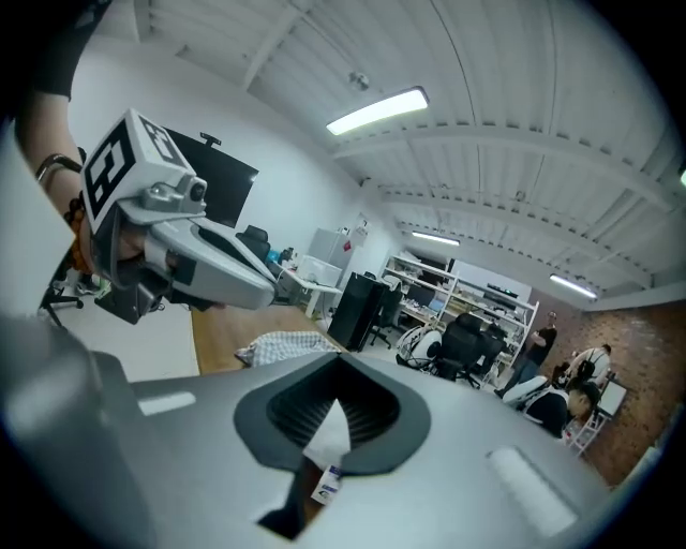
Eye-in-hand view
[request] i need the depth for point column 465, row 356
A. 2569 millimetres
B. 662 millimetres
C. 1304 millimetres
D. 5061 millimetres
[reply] C.
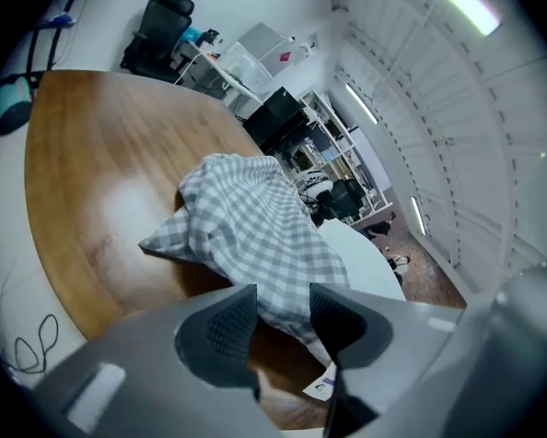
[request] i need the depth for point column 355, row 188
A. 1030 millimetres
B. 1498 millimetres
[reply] B.
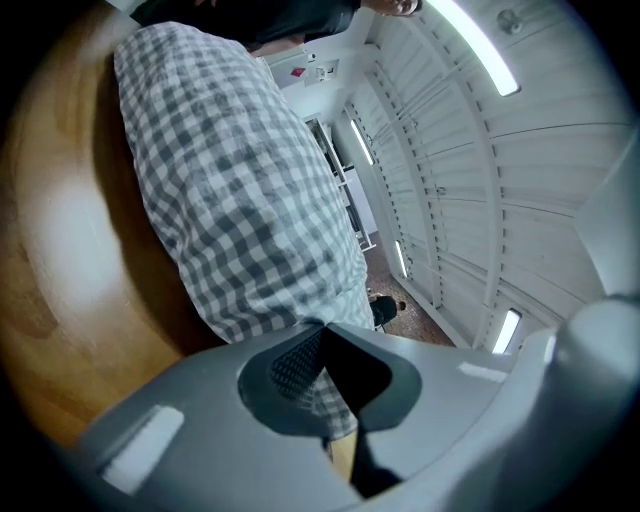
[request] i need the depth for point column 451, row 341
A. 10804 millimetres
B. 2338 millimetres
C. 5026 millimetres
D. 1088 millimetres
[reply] B.
